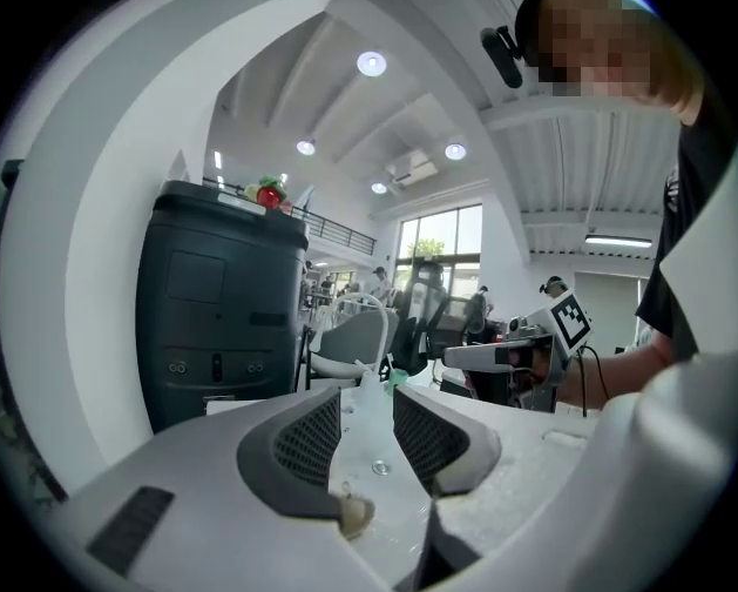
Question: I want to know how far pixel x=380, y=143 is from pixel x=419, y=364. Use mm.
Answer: 5938 mm

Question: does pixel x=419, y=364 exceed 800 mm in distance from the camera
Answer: yes

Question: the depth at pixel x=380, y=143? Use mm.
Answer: 4349 mm

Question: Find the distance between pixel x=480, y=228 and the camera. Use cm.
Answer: 455.0 cm

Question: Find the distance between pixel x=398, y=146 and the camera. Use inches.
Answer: 170.5 in

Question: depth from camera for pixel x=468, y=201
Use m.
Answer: 4.800 m

